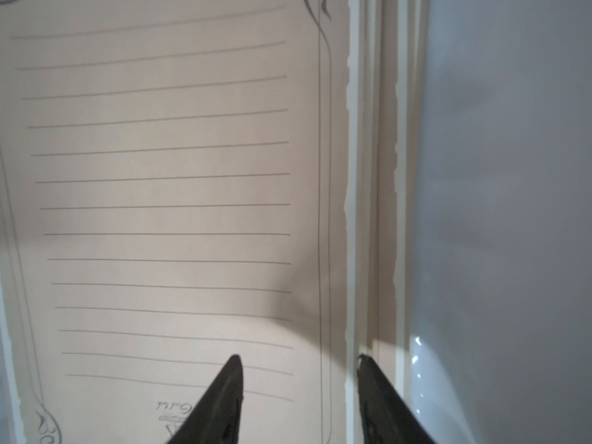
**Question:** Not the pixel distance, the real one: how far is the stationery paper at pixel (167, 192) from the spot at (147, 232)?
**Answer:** 2.1 cm.

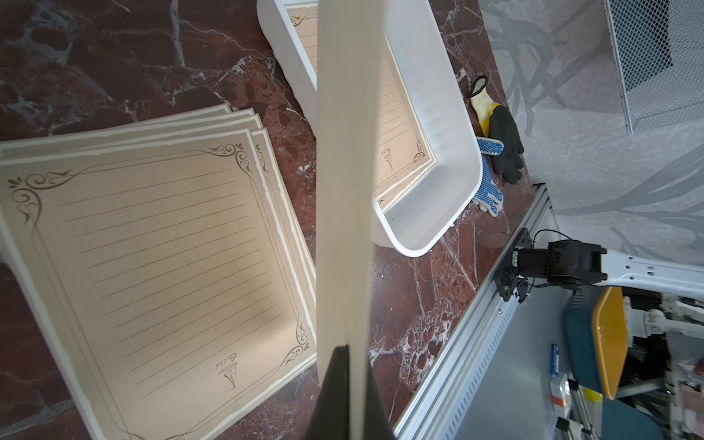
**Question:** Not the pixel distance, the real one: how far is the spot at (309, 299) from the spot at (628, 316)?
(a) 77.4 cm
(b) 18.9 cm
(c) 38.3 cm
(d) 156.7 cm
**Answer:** d

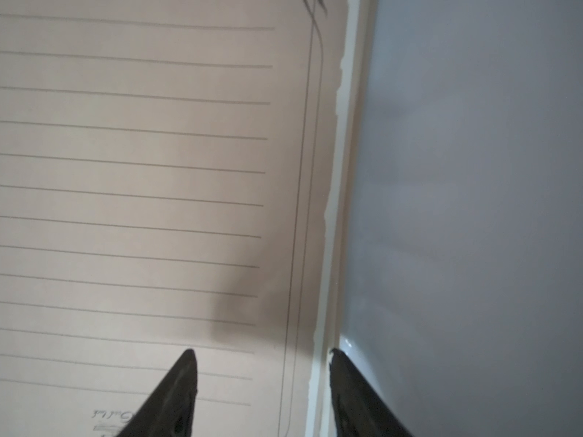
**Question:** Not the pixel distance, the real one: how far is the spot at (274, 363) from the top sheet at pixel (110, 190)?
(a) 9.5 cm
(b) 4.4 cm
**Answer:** a

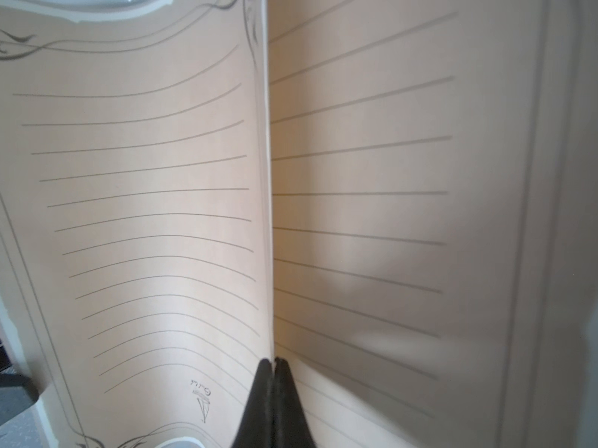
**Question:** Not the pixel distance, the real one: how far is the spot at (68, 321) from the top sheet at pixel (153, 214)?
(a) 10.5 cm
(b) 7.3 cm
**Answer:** b

